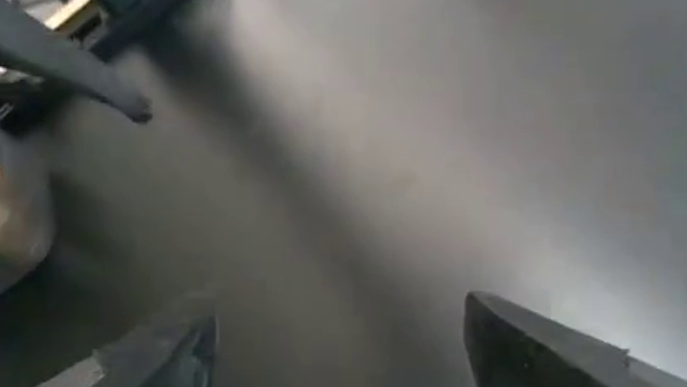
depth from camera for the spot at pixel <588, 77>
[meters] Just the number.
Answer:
0.299
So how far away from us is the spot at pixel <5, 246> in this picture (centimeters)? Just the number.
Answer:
38.5
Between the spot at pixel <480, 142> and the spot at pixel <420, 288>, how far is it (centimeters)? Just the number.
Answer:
8.9
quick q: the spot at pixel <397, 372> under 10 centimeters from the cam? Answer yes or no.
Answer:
No.
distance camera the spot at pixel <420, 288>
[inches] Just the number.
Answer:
10.7
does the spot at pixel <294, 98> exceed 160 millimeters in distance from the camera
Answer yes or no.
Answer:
Yes.
